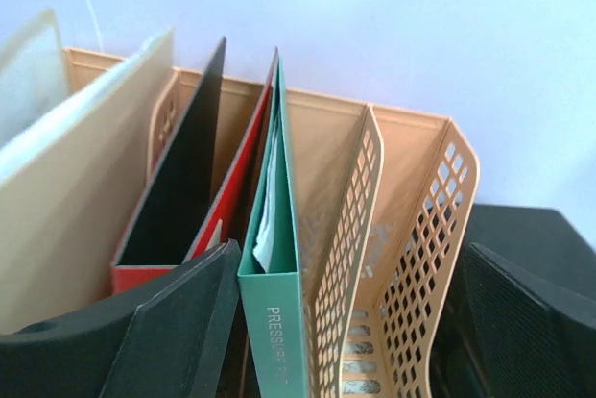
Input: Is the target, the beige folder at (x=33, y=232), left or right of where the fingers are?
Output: left
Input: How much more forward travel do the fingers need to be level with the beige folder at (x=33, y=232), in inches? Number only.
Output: 0.3
